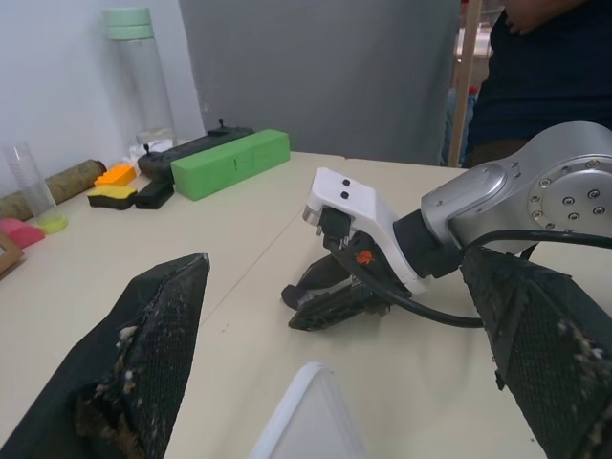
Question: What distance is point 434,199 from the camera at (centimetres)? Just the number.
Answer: 25.4

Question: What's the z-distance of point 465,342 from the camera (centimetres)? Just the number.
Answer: 28.5

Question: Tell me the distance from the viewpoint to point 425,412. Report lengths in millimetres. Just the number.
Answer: 241

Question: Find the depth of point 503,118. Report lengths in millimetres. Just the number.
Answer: 899

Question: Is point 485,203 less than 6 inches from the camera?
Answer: no

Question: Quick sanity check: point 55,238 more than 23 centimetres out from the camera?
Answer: yes

